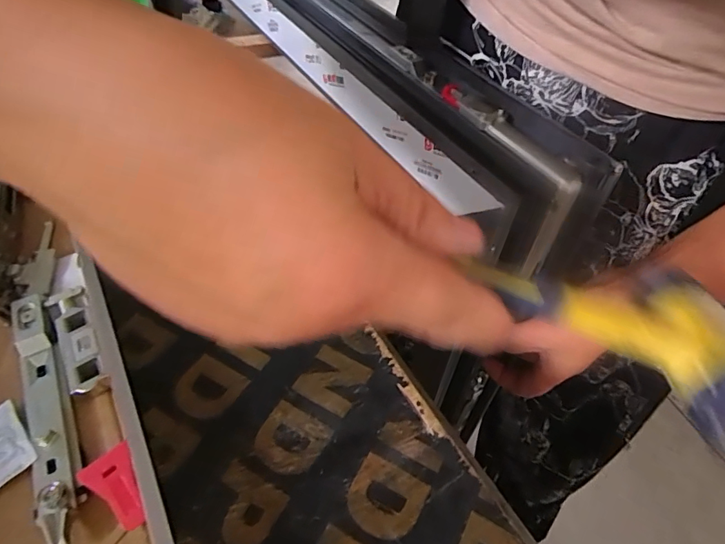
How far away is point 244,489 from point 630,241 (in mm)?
312

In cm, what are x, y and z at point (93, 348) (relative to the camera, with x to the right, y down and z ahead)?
(-13.7, 3.9, 23.6)

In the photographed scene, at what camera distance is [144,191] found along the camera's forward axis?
10.0cm

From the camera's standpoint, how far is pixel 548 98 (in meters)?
0.291

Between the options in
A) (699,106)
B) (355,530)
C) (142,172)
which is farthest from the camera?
(699,106)

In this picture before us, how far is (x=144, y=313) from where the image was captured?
0.889 feet

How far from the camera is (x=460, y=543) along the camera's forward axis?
7.70 inches

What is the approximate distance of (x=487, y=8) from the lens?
28.3cm

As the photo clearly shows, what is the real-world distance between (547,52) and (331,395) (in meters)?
0.236

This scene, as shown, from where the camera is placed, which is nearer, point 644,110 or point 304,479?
point 304,479

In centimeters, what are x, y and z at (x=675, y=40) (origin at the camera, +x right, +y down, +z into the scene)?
(16.3, -12.1, 23.1)

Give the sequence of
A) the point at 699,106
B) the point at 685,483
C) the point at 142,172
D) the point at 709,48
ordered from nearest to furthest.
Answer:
the point at 142,172 → the point at 709,48 → the point at 699,106 → the point at 685,483

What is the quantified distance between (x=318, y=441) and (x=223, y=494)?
4.8 centimetres

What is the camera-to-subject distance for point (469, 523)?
0.201 metres

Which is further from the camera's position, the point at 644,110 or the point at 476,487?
the point at 644,110

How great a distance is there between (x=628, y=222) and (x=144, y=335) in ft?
1.129

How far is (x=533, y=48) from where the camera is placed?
27.3cm

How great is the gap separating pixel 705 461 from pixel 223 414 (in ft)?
3.968

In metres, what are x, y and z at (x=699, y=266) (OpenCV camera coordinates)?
(0.204, -0.003, 0.268)

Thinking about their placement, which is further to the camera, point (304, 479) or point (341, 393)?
point (341, 393)

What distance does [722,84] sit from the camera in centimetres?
24.3

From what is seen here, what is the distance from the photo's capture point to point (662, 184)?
301 millimetres

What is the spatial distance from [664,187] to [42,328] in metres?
0.387
